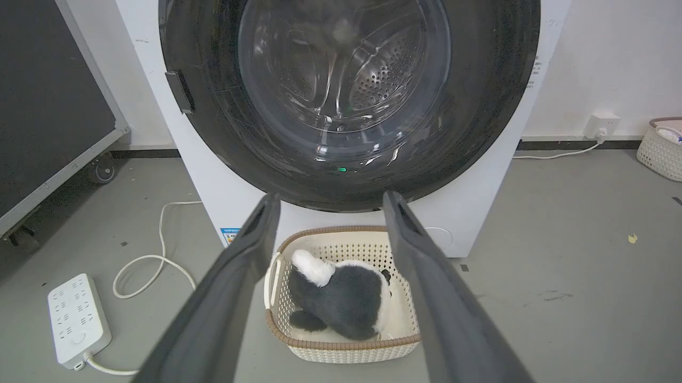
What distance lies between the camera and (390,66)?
1.342 ft

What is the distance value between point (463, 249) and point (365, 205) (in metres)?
0.318

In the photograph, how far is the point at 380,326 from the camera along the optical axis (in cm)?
47.6

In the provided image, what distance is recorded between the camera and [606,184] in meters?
0.867

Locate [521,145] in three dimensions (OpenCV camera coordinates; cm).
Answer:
(73.0, -15.9, 102.2)

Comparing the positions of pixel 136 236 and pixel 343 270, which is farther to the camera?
pixel 136 236

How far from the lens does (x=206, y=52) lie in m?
0.356

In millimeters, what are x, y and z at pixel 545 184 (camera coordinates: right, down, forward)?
(722, -3, 888)

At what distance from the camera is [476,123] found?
37.5 cm

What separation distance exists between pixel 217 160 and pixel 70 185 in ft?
3.528

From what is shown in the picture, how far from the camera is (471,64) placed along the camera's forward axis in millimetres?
347

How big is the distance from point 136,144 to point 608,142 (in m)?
2.001

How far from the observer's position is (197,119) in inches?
15.94

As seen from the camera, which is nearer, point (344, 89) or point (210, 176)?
point (344, 89)

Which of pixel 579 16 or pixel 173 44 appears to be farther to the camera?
pixel 579 16

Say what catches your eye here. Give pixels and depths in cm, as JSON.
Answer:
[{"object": "steel drum", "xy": [383, 80], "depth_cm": 42.3}]

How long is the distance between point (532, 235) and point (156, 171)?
1.388 metres

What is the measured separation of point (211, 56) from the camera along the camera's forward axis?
36.1 centimetres
